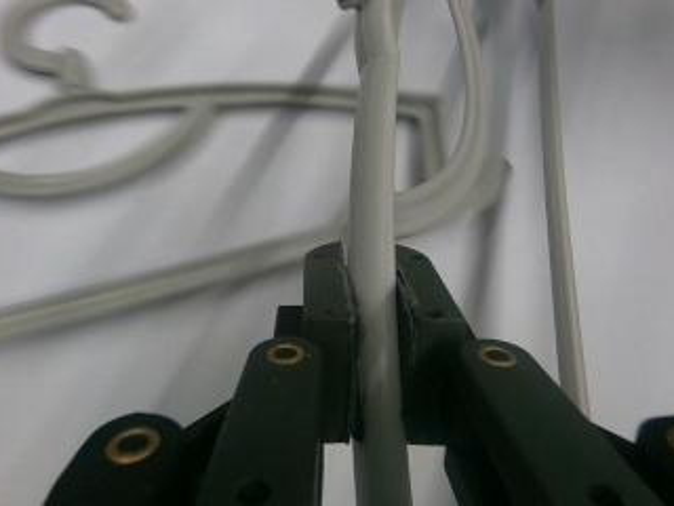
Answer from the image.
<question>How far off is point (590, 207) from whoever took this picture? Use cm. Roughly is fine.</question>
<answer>21 cm</answer>
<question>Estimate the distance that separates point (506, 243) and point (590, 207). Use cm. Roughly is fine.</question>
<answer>5 cm</answer>
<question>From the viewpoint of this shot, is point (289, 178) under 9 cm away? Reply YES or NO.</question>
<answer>NO</answer>
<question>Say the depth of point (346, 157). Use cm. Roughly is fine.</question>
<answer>21 cm</answer>
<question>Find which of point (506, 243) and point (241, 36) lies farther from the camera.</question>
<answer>point (241, 36)</answer>
